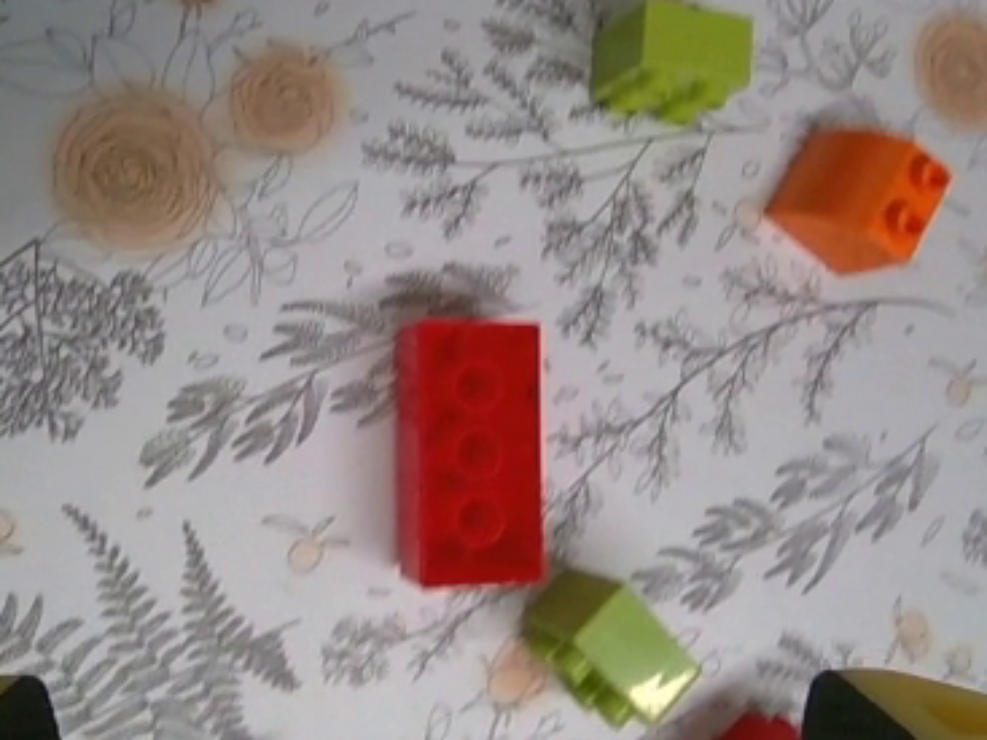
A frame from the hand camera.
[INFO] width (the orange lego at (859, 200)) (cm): 4
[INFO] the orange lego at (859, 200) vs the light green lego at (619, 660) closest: light green lego
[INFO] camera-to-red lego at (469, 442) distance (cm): 25
